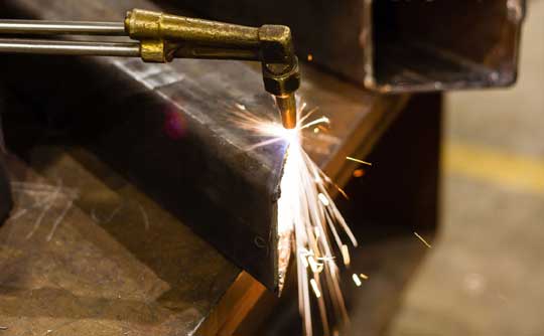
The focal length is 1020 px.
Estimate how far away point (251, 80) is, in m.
0.96
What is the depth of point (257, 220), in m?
0.86
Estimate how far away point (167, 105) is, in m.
0.91
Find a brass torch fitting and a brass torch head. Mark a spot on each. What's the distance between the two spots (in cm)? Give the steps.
Brass torch fitting: pixel (222, 45), depth: about 80.2 cm
Brass torch head: pixel (283, 89), depth: about 81.7 cm
Difference in the image plane: about 5.8 cm
Depth difference = 81.7 - 80.2 = 1.5 cm
Total distance = sqrt(difference in the image plane^2 + depth difference^2) = sqrt(5.8^2 + 1.5^2) = 6.0 cm
